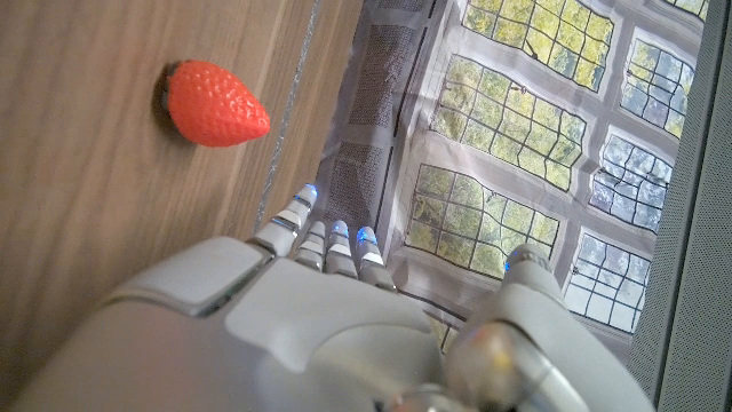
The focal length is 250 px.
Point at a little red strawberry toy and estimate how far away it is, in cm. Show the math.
Pixel: (214, 103)
Edges: (178, 132), (239, 80)
Size in pixels = √((239 − 178)² + (132 − 80)²) = 80 px
Actual size ≈ 4.2 cm
Depth = focal length × actual size / size in pixels = 250 × 4.2 / 80 = 13.1 cm
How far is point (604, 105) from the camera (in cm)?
58.3
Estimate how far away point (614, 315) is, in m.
0.59
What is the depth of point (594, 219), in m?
0.58
